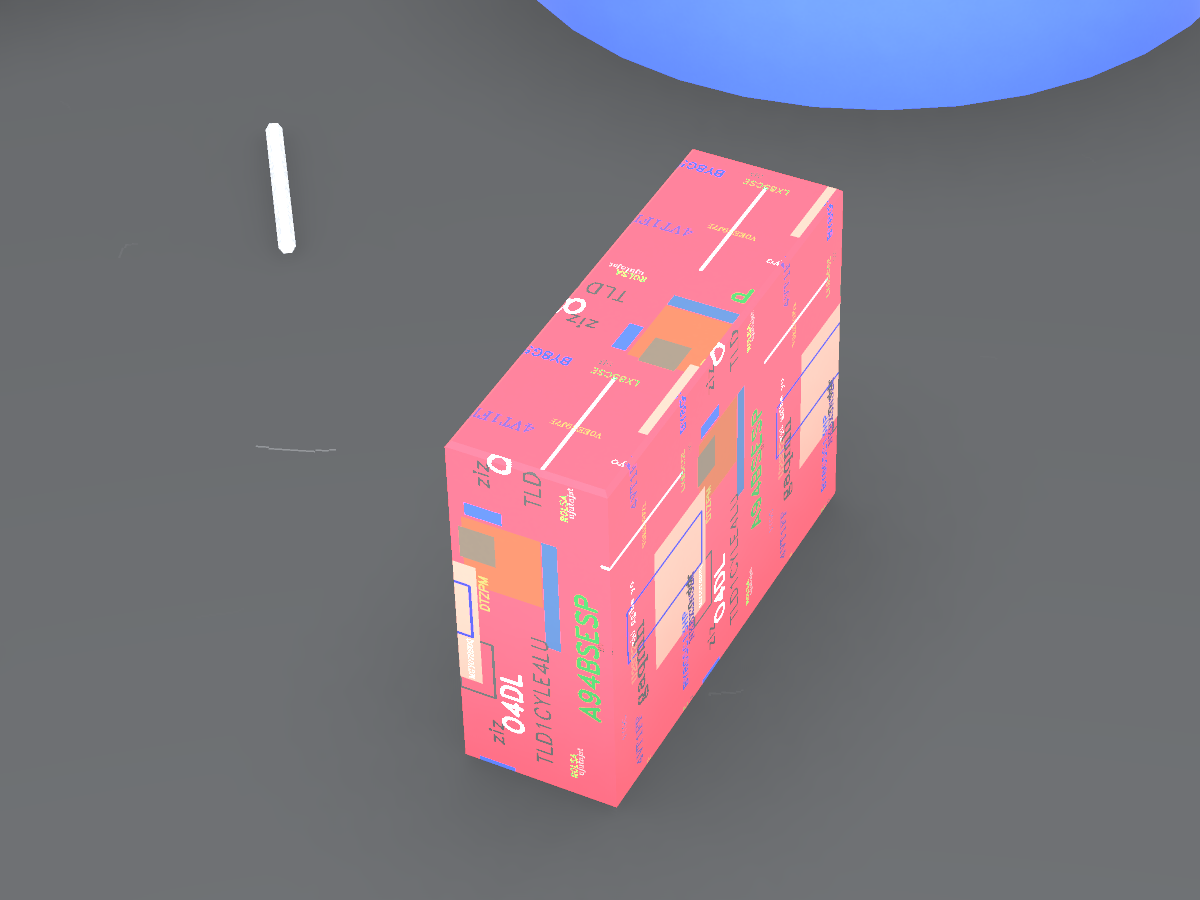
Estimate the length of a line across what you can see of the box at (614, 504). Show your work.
Real size ≈ 10.4 cm
Opposite edges: (464, 722), (835, 188)
Size in pixels = √((835 − 464)² + (722 − 188)²) = 650 px
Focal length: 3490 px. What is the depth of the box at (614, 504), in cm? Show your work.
Depth = focal length × real size / size in pixels = 3490 × 10.4 / 650 = 55.8 cm
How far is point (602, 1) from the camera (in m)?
0.71
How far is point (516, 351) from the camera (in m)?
0.64
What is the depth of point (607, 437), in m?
0.52
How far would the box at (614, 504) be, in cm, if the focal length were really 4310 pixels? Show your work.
Depth = focal length × real size / size in pixels = 4310 × 10.4 / 650 = 69.0 cm
